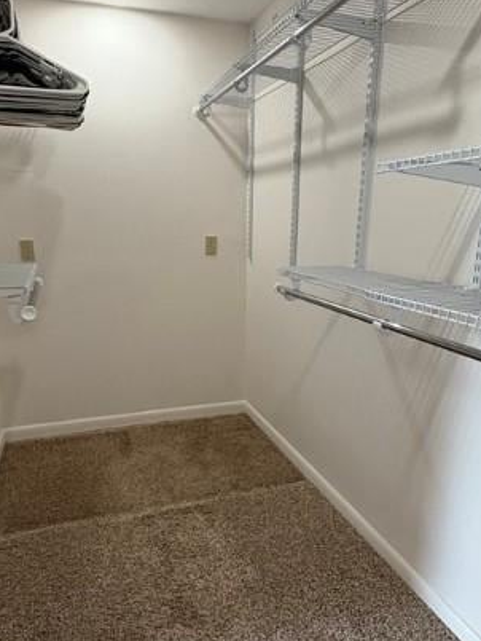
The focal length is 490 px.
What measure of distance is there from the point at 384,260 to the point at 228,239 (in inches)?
53.1

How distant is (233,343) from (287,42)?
1805 mm

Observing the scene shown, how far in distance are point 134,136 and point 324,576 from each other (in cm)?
231

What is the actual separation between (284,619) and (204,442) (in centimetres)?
130

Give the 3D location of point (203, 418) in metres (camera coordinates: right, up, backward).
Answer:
(-0.25, -0.65, -3.10)

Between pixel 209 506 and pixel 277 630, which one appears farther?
pixel 209 506

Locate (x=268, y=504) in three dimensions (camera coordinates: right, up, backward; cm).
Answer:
(12, -85, -217)

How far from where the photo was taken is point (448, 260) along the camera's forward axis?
4.94 ft

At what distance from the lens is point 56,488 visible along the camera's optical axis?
227 centimetres

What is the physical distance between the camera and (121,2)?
2482mm

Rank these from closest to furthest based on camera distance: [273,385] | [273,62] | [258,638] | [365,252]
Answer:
[258,638], [365,252], [273,62], [273,385]

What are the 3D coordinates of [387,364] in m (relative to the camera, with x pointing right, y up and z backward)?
(0.54, -0.17, -1.80)

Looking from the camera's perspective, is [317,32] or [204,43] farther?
[204,43]

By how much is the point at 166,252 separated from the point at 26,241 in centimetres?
76

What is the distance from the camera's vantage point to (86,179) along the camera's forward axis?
8.59ft

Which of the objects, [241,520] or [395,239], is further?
[241,520]

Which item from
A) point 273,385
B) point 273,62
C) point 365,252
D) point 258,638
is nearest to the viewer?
point 258,638

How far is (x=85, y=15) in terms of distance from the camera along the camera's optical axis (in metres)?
2.49

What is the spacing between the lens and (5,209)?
98.9 inches

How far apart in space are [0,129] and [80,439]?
170cm

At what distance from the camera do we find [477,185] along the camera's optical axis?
1.32 metres

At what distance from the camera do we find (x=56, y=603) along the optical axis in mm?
1585

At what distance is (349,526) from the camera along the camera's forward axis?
6.66ft
